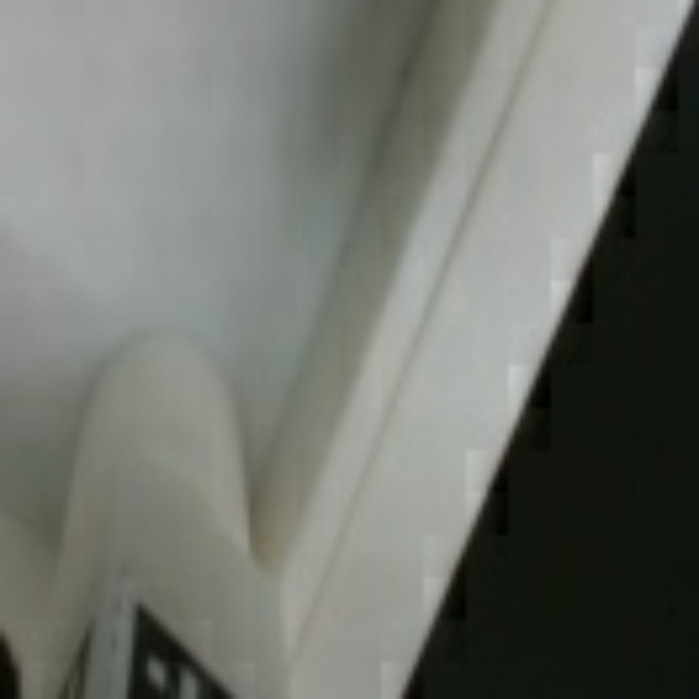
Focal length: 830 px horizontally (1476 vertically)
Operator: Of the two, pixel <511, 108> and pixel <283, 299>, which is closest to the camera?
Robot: Pixel <511, 108>
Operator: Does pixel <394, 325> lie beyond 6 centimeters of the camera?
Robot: Yep
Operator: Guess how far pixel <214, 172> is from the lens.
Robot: 15.6 centimeters
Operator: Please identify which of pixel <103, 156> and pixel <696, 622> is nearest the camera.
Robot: Pixel <103, 156>
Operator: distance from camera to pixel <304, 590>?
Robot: 15.0 centimeters
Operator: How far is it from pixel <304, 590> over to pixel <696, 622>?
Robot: 10.4 centimeters
